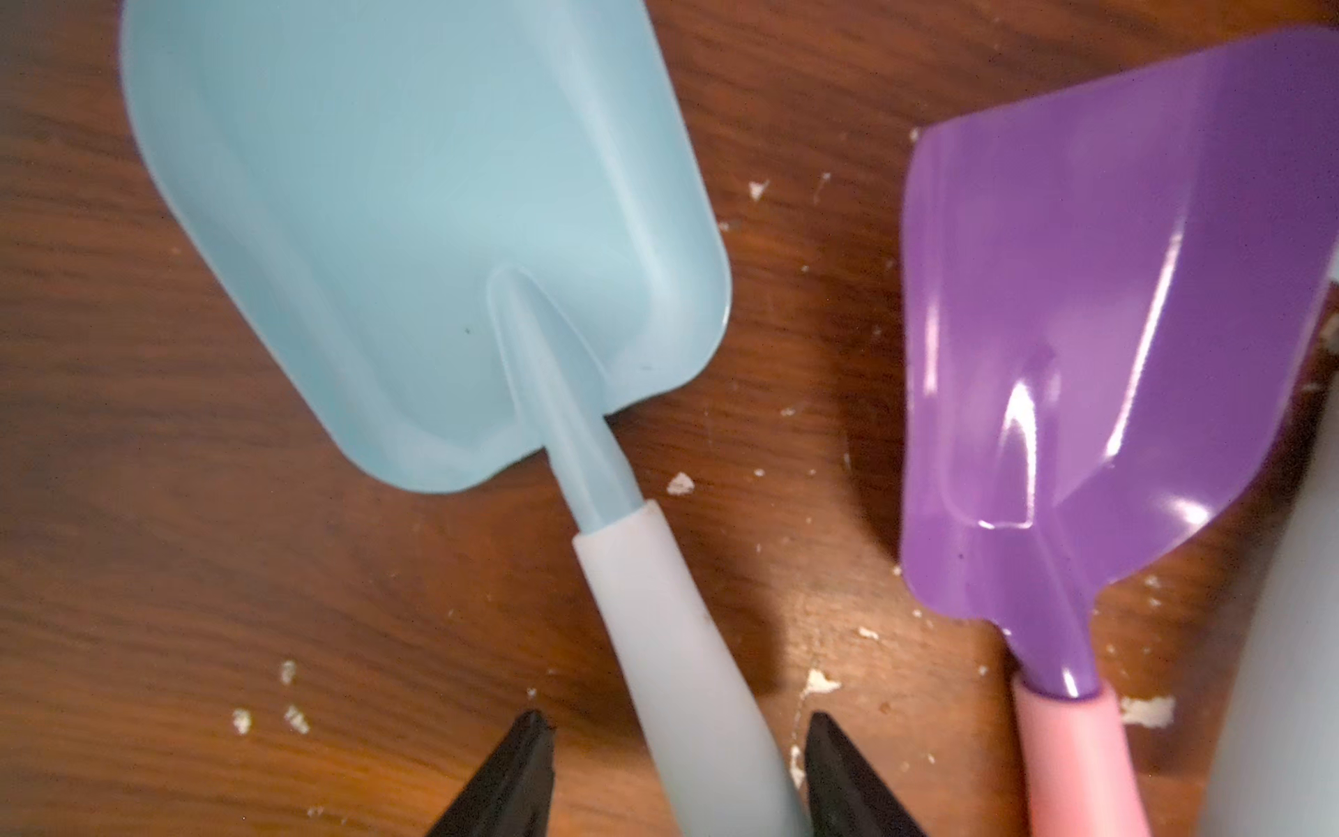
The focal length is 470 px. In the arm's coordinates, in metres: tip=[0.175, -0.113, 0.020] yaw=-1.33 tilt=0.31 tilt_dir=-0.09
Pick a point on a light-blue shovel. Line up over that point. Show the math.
Light-blue shovel: pixel (434, 254)
Going straight down, the gripper lands at: (669, 701)
Gap right in the image: about -0.042 m
Gap up in the image: about 0.082 m
Image right, in the arm's axes = (cos(yaw), sin(yaw)) = (cos(-1.33), sin(-1.33)) = (0.238, -0.971)
Image up, in the arm's axes = (-sin(yaw), cos(yaw)) = (0.971, 0.238)
Move = gap right * image right + gap up * image up = -0.042 * (0.238, -0.971) + 0.082 * (0.971, 0.238) = (0.070, 0.060) m
Goal = tip + move = (0.175, -0.113) + (0.070, 0.060) = (0.245, -0.053) m
Length of the move = sqrt(0.070^2 + 0.060^2) = 0.092 m
Already lined up (within 0.02 m)? 0.092 >= 0.02, so no
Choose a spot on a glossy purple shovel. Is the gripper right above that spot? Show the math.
Glossy purple shovel: pixel (1085, 325)
Going straight down, the gripper lands at: (669, 701)
Gap right in the image: about 0.078 m
Gap up in the image: about 0.069 m
Image right, in the arm's axes = (cos(yaw), sin(yaw)) = (cos(-1.33), sin(-1.33)) = (0.238, -0.971)
Image up, in the arm's axes = (-sin(yaw), cos(yaw)) = (0.971, 0.238)
Move = gap right * image right + gap up * image up = 0.078 * (0.238, -0.971) + 0.069 * (0.971, 0.238) = (0.086, -0.059) m
Goal = tip + move = (0.175, -0.113) + (0.086, -0.059) = (0.261, -0.172) m
Length of the move = sqrt(0.086^2 + (-0.059)^2) = 0.104 m
Lined up (within 0.02 m)? 0.104 >= 0.02, so no
